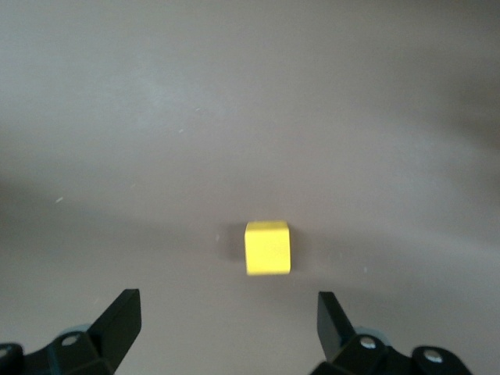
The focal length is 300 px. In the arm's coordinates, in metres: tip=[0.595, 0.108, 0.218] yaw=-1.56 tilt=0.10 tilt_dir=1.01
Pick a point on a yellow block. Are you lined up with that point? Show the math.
Yellow block: at (266, 237)
Going straight down, the gripper lands at: (254, 231)
Error right in the picture ~ 0.014 m
Error up in the picture ~ -0.007 m
Picture right, in the arm's axes = (cos(yaw), sin(yaw)) = (cos(-1.56), sin(-1.56)) = (0.011, -1.000)
Picture up, in the arm's axes = (-sin(yaw), cos(yaw)) = (1.000, 0.011)
Move = error right * picture right + error up * picture up = 0.014 * (0.011, -1.000) + (-0.007) * (1.000, 0.011) = (-0.007, -0.014) m
Target = tip + move = (0.595, 0.108) + (-0.007, -0.014) = (0.588, 0.094) m
Length of the move = sqrt((-0.007)**2 + (-0.014)**2) = 0.016 m
Lined up (within 0.02 m)? 0.016 < 0.02, so yes
